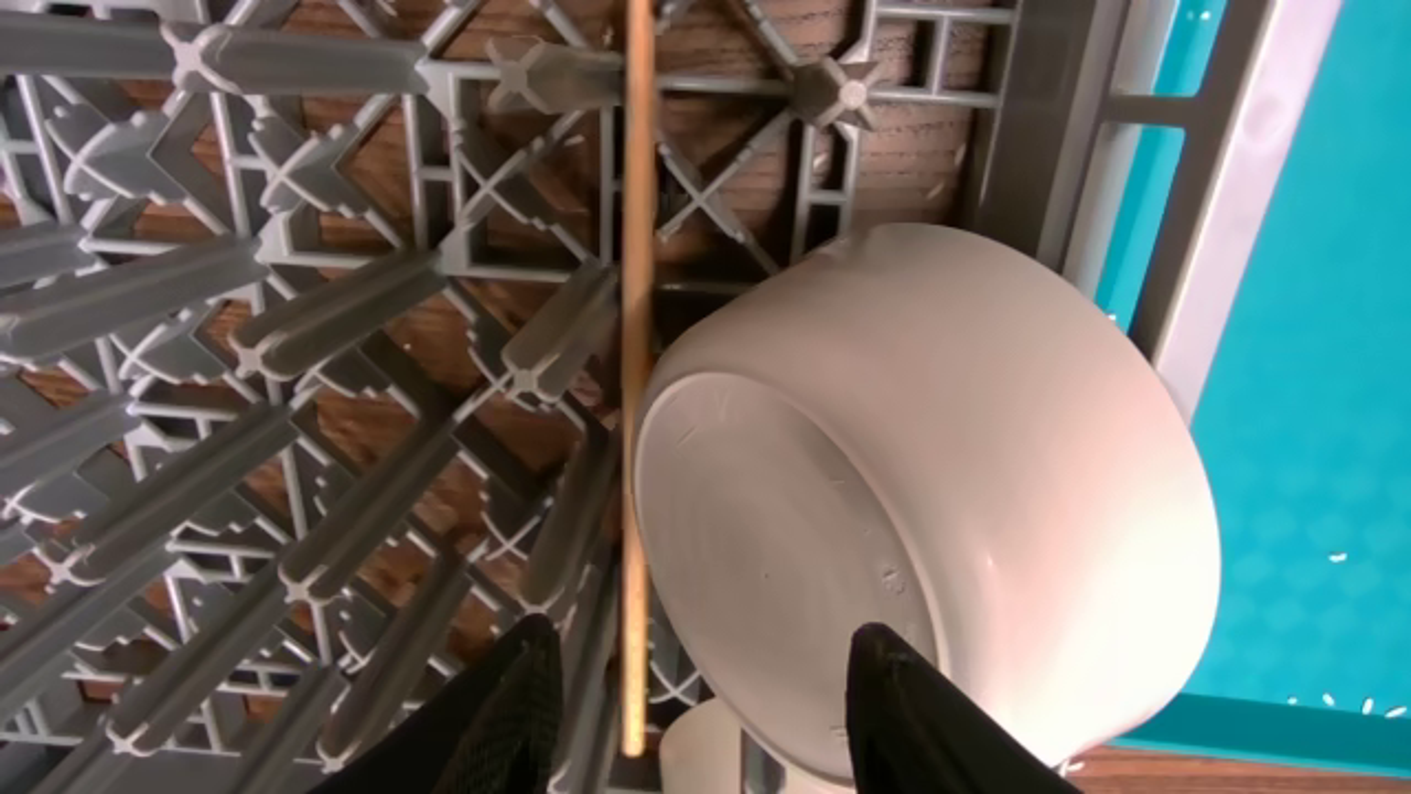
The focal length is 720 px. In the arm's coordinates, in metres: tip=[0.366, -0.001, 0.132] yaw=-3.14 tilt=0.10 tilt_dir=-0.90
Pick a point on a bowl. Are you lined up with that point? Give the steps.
Bowl: at (993, 508)
Spot straight below the gripper: (716, 496)
Error right in the image: about 0.040 m
Error up in the image: about 0.016 m
Image right, in the arm's axes = (cos(yaw), sin(yaw)) = (cos(-3.14), sin(-3.14)) = (-1.000, -0.002)
Image up, in the arm's axes = (-sin(yaw), cos(yaw)) = (0.002, -1.000)
Move = error right * image right + error up * image up = 0.040 * (-1.000, -0.002) + 0.016 * (0.002, -1.000) = (-0.040, -0.016) m
Goal = tip + move = (0.366, -0.001) + (-0.040, -0.016) = (0.326, -0.017) m
Distance to move = sqrt((-0.040)^2 + (-0.016)^2) = 0.043 m
Lined up (within 0.02 m)? 0.043 >= 0.02, so no
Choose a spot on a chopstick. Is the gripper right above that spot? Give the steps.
Chopstick: at (636, 331)
Spot straight below the gripper: (716, 496)
Error right in the image: about -0.026 m
Error up in the image: about 0.011 m
Image right, in the arm's axes = (cos(yaw), sin(yaw)) = (cos(-3.14), sin(-3.14)) = (-1.000, -0.002)
Image up, in the arm's axes = (-sin(yaw), cos(yaw)) = (0.002, -1.000)
Move = error right * image right + error up * image up = -0.026 * (-1.000, -0.002) + 0.011 * (0.002, -1.000) = (0.026, -0.011) m
Goal = tip + move = (0.366, -0.001) + (0.026, -0.011) = (0.392, -0.012) m
Distance to move = sqrt(0.026^2 + (-0.011)^2) = 0.028 m
Lined up (within 0.02 m)? 0.028 >= 0.02, so no
